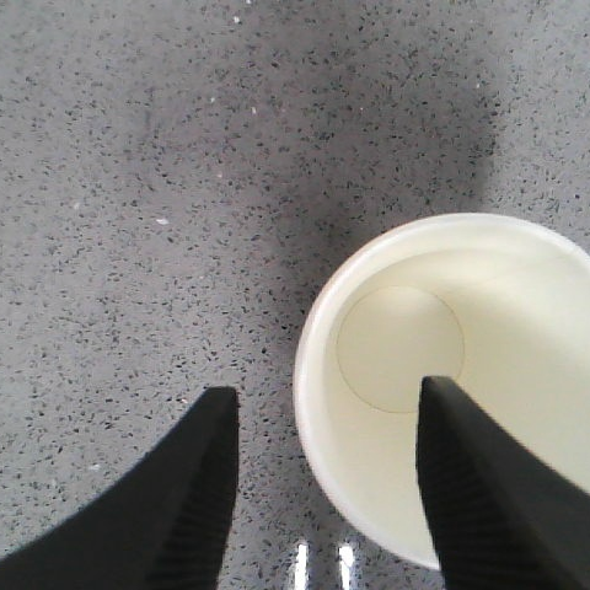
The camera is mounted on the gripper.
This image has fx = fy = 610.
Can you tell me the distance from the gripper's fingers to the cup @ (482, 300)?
Close to 110 mm.

